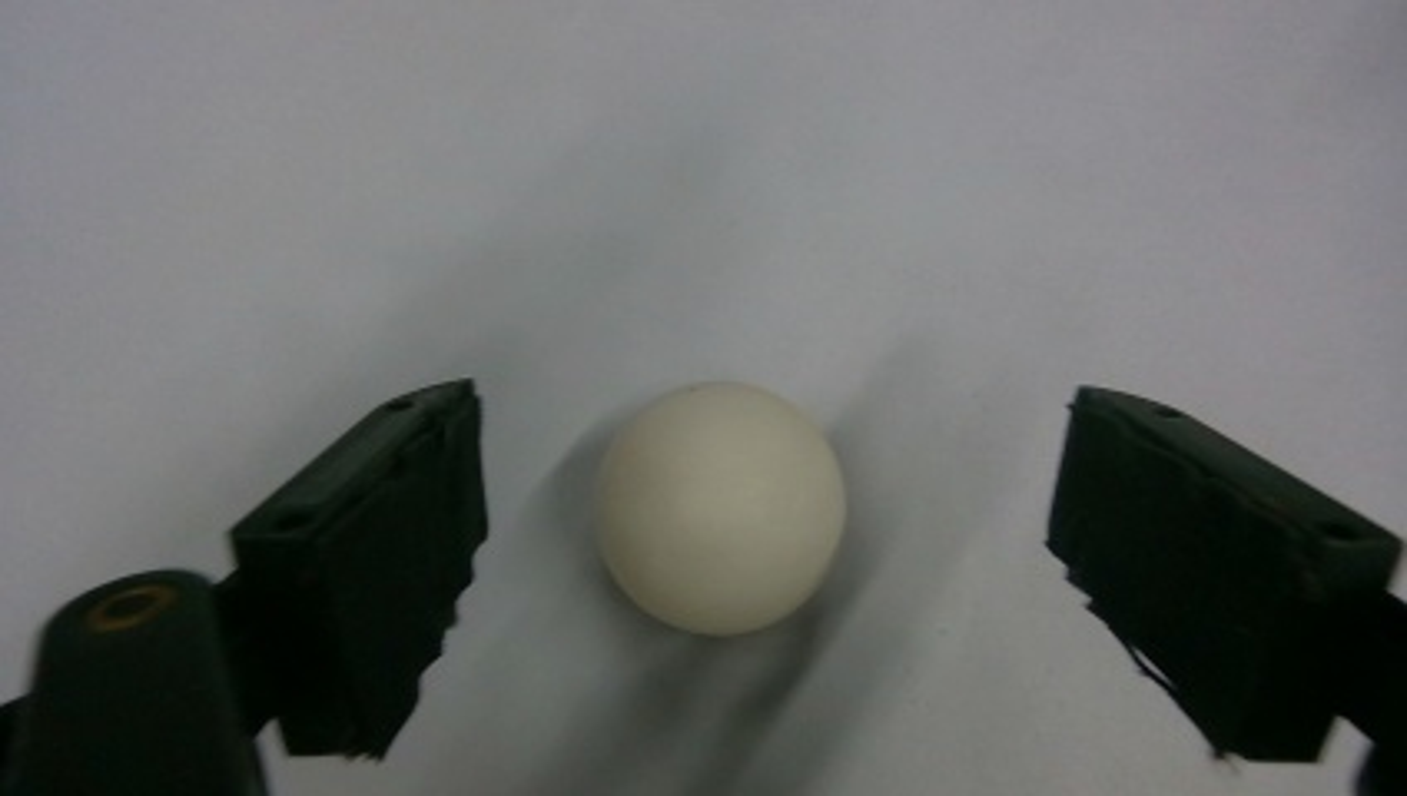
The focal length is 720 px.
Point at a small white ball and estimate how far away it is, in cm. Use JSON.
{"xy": [721, 505], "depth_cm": 10.0}
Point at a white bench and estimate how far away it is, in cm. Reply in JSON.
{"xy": [698, 184], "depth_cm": 15.5}
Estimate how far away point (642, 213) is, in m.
0.152
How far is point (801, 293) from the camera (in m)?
0.149
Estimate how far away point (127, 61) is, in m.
0.154
